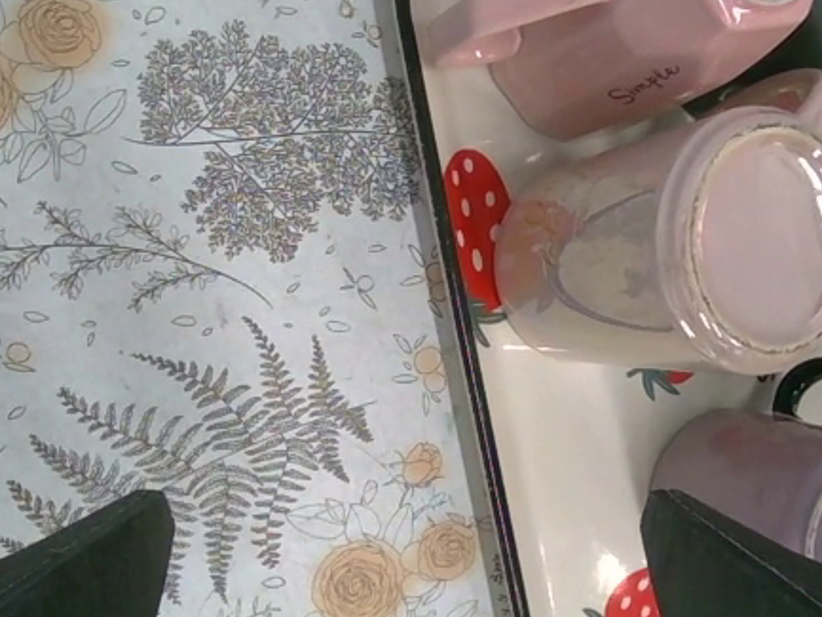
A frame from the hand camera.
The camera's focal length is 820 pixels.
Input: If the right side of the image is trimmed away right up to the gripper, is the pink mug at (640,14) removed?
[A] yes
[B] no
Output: [A] yes
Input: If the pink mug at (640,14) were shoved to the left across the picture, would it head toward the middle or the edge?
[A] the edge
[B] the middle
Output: [B] the middle
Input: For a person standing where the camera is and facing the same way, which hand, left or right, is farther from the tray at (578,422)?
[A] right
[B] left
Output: [B] left
